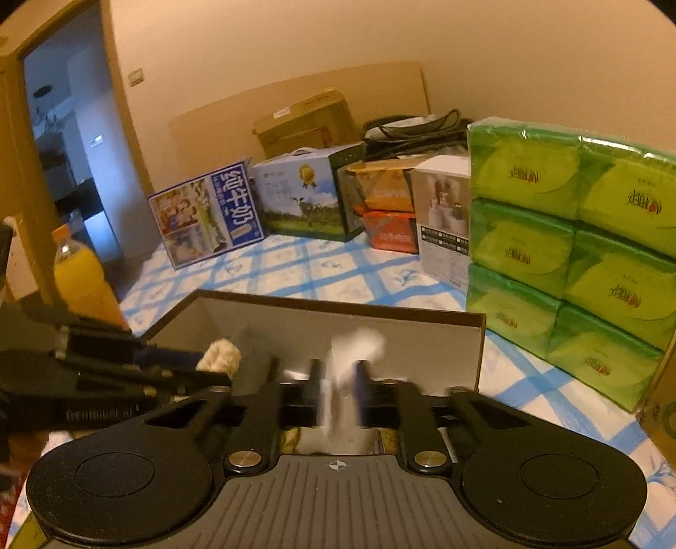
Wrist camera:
- camera to the spot at (149, 238) distance pls
Measure in meters. Number only.
= 2.623
- Can you tell how far the spot at (74, 328) is from the camera? Measure in meters. Number only.
= 0.148
- What's the depth of the spot at (449, 35) in this frame? Measure in meters. Number only.
= 0.979
- Is the spot at (581, 120) located more distant from the camera compared to the spot at (394, 38)? (yes/no)
= no
- Quick one: the spot at (502, 394) or the spot at (456, 169), which is farther out from the camera?
= spot at (456, 169)
- Could you work out the distance between the spot at (456, 169) and the spot at (502, 394)? Measure in meters. Number only.
= 0.286
